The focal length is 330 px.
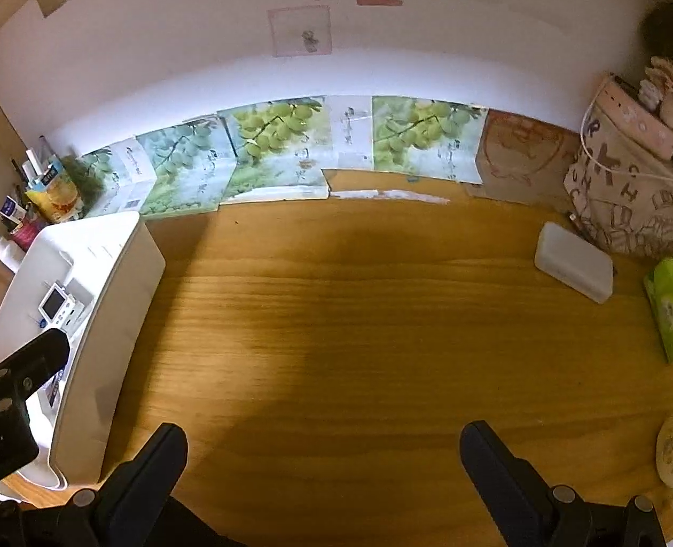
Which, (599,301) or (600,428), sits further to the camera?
(599,301)

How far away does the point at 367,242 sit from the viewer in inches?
14.67

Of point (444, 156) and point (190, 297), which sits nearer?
point (190, 297)

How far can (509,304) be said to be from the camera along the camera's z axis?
0.316 meters

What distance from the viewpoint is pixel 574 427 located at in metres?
0.234

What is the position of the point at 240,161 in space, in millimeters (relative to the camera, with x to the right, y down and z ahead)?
(-147, -181, 485)

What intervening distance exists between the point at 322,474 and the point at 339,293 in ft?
0.578

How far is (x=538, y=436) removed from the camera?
9.26 inches

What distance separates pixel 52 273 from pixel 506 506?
581 millimetres

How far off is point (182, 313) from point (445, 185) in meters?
0.369

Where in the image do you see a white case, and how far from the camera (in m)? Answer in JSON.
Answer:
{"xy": [574, 263], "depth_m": 0.312}

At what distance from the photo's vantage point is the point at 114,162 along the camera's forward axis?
0.466 meters

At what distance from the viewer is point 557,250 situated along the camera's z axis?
323 mm

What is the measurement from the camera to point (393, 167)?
45.0 cm

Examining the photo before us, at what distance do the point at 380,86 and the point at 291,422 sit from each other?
1.316 ft

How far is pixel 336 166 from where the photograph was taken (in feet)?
1.507

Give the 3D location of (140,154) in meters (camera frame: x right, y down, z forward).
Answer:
(-0.323, -0.215, 0.461)

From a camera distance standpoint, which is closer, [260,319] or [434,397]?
[434,397]

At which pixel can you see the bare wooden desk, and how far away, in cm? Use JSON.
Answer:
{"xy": [347, 327], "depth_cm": 31.3}
